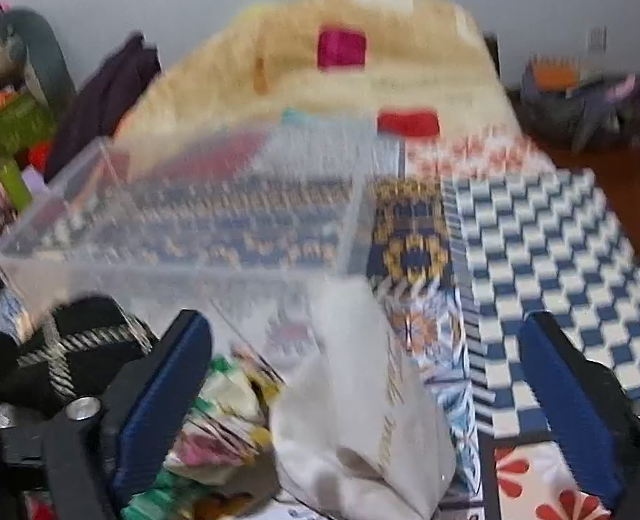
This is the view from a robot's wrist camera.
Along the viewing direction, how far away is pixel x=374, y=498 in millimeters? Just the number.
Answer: 147
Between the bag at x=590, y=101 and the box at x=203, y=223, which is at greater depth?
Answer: bag
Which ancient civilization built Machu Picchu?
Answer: Machu Picchu was built by the Inca civilization.
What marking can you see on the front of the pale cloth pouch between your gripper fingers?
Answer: Gold-coloured lettering
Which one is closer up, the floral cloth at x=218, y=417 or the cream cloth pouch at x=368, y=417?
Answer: cream cloth pouch
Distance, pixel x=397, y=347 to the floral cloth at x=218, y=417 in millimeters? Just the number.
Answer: 81
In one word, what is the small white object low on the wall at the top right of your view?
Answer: Outlet
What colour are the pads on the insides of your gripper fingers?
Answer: Dark blue
